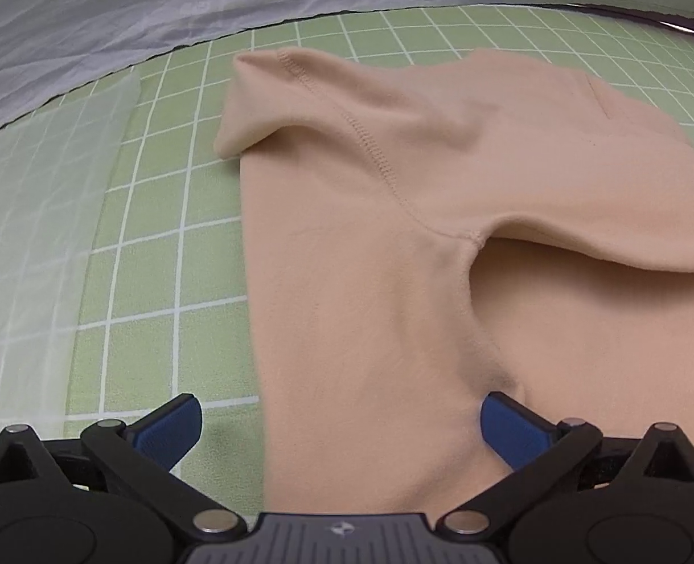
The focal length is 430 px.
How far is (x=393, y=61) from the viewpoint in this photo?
0.271 m

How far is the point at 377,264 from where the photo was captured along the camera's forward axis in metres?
0.161

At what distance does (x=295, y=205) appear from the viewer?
18.6cm

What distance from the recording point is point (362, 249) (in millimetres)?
166

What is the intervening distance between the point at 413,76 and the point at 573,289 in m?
0.176

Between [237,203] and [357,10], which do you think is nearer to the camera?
[237,203]

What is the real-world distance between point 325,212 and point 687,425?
18.4 cm

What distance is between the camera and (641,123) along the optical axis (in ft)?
0.759

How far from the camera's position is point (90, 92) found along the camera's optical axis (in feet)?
0.988

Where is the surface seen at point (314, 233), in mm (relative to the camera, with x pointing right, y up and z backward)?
(-13, 20, -175)

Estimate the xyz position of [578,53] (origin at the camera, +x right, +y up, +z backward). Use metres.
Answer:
(0.195, 0.195, -0.281)

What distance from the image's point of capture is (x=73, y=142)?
10.26 inches

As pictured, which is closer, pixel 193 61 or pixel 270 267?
pixel 270 267

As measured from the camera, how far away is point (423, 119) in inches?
7.56

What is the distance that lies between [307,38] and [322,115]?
16.7cm

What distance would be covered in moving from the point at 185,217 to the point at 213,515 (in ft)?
0.579

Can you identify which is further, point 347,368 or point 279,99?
point 279,99
